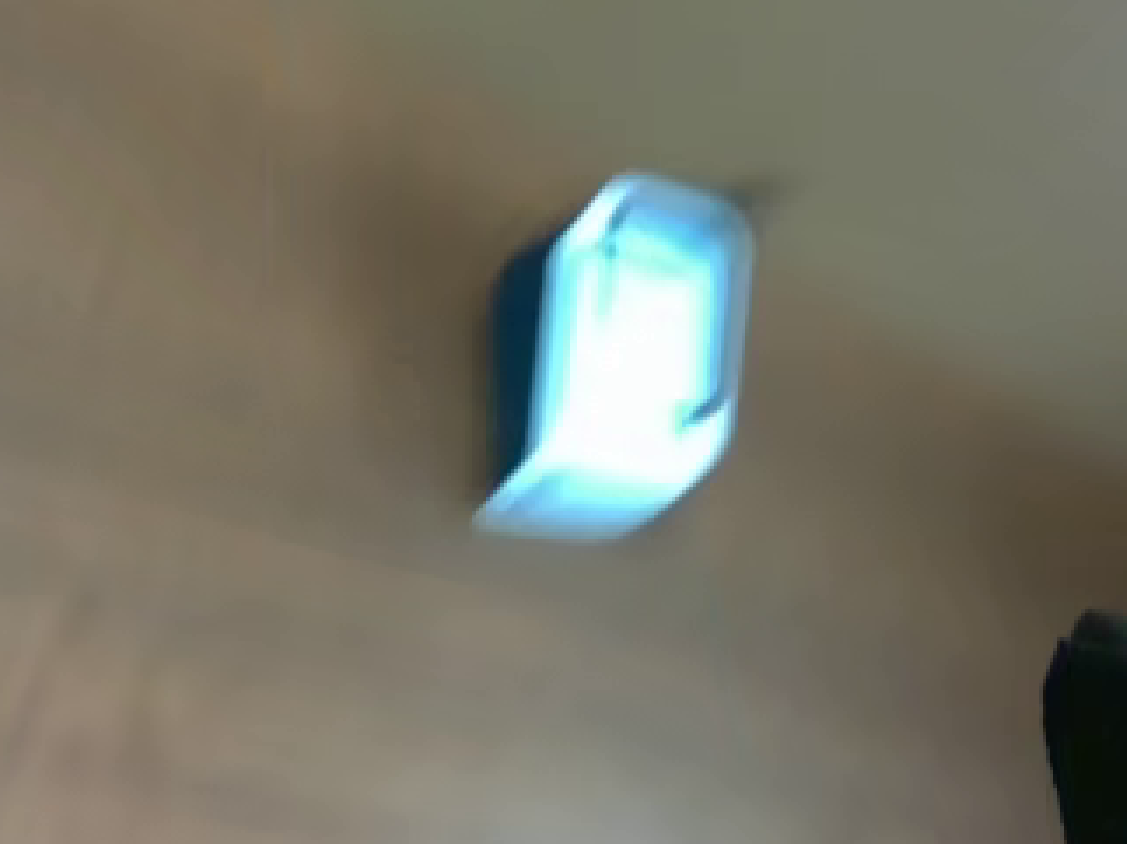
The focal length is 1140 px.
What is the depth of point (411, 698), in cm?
40.3
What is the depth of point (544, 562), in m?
0.456
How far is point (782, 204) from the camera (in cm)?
60.7
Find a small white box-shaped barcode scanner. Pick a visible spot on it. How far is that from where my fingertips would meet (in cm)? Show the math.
Where the fingertips would meet: at (479, 678), depth ≈ 9.5 cm
Small white box-shaped barcode scanner: at (624, 355), depth ≈ 42.9 cm
Ahead = object depth - fingertip depth = 42.9 - 9.5 = 33.4 cm
Right of the fingertips ≈ 5.1 cm
Down from the fingertips ≈ -0.4 cm
Straight-line distance = sqrt(ahead^2 + right^2 + down^2) = sqrt(33.4^2 + 5.1^2 + (-0.4)^2) = 33.8 cm
